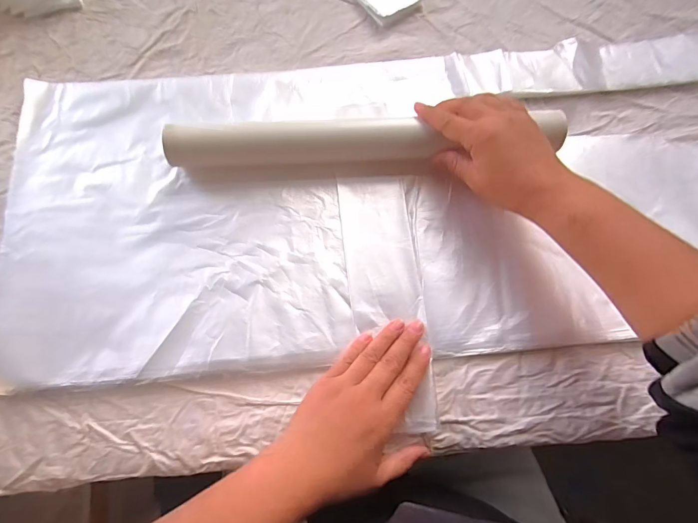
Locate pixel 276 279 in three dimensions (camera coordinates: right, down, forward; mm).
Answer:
(-64, 16, 340)

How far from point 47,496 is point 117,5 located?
27.39 inches

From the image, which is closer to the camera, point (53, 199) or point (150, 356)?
point (150, 356)

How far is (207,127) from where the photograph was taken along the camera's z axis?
0.351 meters

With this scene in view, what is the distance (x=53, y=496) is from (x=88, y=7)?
2.268 ft

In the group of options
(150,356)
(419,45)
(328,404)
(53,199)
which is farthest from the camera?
(419,45)

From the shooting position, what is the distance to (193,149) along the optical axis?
34.9 cm

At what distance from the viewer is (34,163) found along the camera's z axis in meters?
0.365

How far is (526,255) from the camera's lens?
1.152 feet

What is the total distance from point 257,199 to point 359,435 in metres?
0.223

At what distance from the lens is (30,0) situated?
0.419 metres

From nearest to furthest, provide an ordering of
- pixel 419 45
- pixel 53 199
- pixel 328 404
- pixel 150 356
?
pixel 328 404, pixel 150 356, pixel 53 199, pixel 419 45

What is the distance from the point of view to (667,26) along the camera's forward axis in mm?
444

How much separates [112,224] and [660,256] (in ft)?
1.420

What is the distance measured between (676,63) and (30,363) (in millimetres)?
681

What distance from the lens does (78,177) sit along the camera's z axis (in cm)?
36.8

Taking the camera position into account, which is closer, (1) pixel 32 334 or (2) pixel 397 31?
(1) pixel 32 334

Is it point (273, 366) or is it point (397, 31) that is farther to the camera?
point (397, 31)

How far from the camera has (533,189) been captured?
0.968 ft

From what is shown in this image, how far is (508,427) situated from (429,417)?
6.9 centimetres

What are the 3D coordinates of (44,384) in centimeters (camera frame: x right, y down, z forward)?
(-24.5, 9.9, 31.2)

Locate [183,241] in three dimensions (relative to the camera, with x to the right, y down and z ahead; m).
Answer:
(-0.150, -0.018, 0.351)

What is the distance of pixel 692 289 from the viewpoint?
9.20 inches
